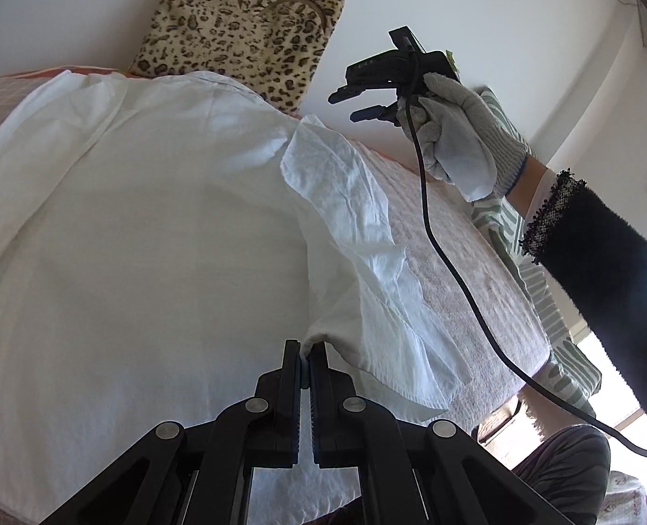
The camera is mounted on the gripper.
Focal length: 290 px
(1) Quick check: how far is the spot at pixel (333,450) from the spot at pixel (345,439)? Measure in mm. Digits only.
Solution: 5
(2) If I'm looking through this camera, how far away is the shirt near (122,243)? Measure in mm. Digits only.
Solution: 127
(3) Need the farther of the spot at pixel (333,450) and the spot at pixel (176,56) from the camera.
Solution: spot at pixel (176,56)
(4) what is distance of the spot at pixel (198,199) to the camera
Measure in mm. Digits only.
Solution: 184
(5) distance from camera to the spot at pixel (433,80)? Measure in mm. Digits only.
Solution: 216
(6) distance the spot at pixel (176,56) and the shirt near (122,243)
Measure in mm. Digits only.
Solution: 476
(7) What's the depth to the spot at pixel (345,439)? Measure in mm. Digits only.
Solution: 66
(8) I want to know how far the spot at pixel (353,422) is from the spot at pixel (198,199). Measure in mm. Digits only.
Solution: 172
